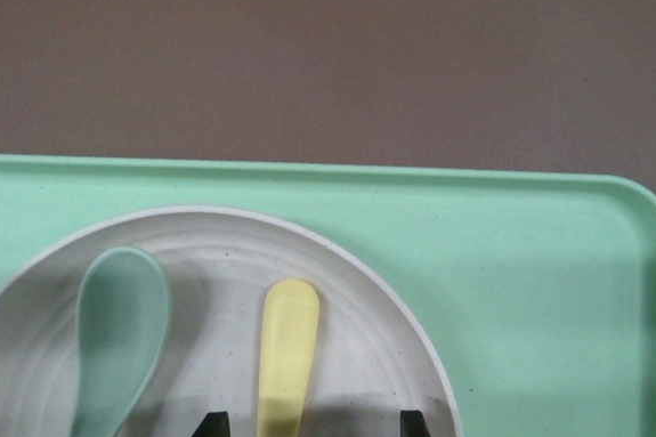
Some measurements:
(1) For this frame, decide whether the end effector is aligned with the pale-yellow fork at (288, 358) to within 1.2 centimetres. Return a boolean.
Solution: false
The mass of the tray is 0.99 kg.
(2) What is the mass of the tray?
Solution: The mass of the tray is 0.99 kg.
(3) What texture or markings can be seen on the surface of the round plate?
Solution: The plate has concentric ridges and small dark speckles.
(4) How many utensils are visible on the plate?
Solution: There are two utensils visible on the plate.
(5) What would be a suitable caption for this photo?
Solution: Pastel-coloured utensils rest on a pale plate set on a mint green tray.
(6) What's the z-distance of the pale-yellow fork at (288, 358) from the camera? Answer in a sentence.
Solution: Seen from the camera, the pale-yellow fork at (288, 358) lies at a depth of 17.9 centimetres.
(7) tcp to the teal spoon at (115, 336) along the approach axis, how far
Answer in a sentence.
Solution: The approach-axis offset between the TCP and the teal spoon at (115, 336) is 0.8 centimetres.
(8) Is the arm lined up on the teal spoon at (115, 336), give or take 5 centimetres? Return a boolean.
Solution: false
